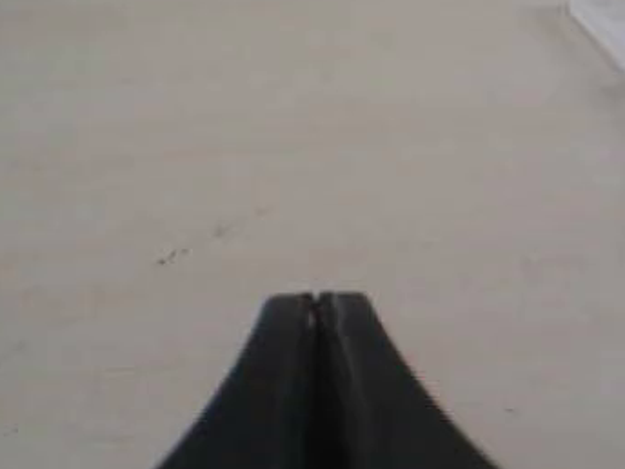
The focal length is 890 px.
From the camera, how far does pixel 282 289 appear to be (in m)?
0.37

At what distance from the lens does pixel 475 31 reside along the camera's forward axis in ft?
1.68

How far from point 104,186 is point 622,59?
283 millimetres

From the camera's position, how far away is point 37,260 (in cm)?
38.4

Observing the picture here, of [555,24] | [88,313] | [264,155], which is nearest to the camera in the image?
[88,313]

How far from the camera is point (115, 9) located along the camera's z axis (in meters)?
0.55

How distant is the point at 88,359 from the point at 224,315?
53 mm

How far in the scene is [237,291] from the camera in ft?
1.20

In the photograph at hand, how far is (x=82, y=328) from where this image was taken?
1.168 feet

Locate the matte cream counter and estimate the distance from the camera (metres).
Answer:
[91,126], 0.455 metres

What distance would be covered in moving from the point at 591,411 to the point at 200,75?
274mm

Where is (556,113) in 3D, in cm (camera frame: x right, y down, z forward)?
(12.3, -6.1, 44.9)

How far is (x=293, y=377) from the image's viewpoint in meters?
0.10

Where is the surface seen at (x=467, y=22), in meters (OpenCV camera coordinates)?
(0.092, -0.125, 0.521)

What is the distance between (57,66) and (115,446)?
0.26 meters

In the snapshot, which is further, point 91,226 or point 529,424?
point 91,226

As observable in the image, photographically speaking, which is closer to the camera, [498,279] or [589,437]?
[589,437]

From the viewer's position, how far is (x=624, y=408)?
1.054ft
